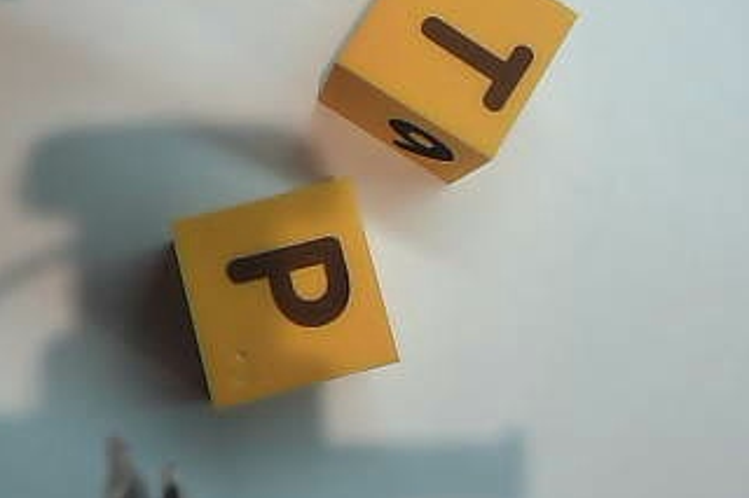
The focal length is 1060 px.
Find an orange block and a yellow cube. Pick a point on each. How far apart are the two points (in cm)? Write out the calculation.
Orange block: at (436, 75), depth ≈ 29.4 cm
Yellow cube: at (275, 270), depth ≈ 28.0 cm
Gap across the image ≈ 6.8 cm
Depth gap = 29.4 - 28.0 = 1.4 cm
Total distance = √(gap across the image² + depth gap²) = √(6.8² + 1.4²) = 6.9 cm
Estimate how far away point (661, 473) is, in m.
0.323
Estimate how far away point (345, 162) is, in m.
0.339
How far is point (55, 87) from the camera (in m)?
0.339
